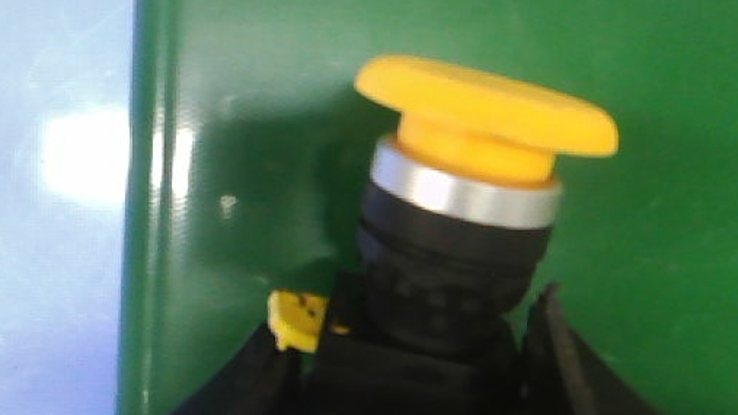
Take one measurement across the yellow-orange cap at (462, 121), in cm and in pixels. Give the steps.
Physical size ≈ 3.5 cm
Endpoints: (370, 98), (598, 155)
Size in pixels = √((598 − 370)² + (155 − 98)²) = 235 px
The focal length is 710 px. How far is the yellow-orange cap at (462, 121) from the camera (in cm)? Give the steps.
Depth = focal length × physical size ÷ size in pixels = 710 × 3.5 ÷ 235 = 10.6 cm
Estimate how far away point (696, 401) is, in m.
0.157
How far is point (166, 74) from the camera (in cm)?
13.7
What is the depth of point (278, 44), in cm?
14.0
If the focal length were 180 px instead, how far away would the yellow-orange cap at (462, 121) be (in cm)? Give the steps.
Depth = focal length × physical size ÷ size in pixels = 180 × 3.5 ÷ 235 = 2.7 cm
